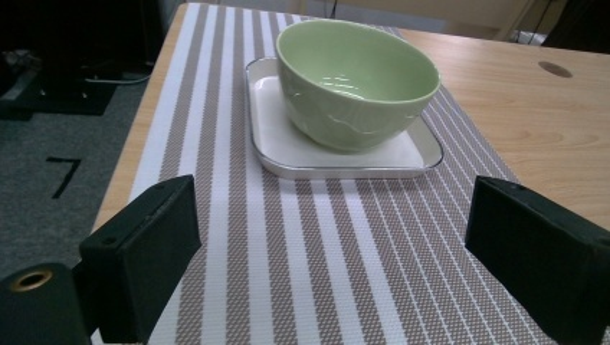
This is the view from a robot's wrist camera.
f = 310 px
Prompt: Am I right that the pale green bowl at 361,81 is wider than 9 in?
Response: nope

Prompt: Estimate the real-world distance between the striped placemat at 333,262 and the pale green bowl at 361,81. I need it in inches.
Response: roughly 6.8 in

Prompt: Is the small white tray at 292,157 farther from the camera than the striped placemat at 333,262, or is it the other way around?
Response: the small white tray

